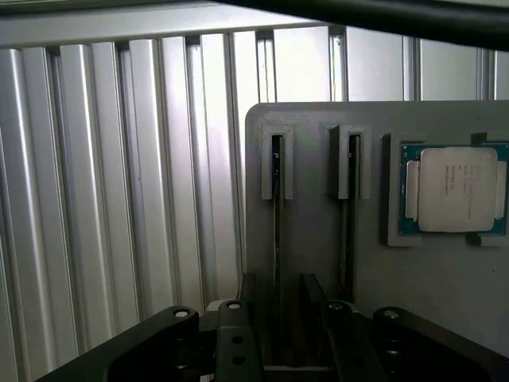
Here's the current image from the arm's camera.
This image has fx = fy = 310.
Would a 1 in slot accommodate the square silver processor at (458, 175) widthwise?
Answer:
No
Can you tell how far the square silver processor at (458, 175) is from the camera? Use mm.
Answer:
Approximately 153 mm
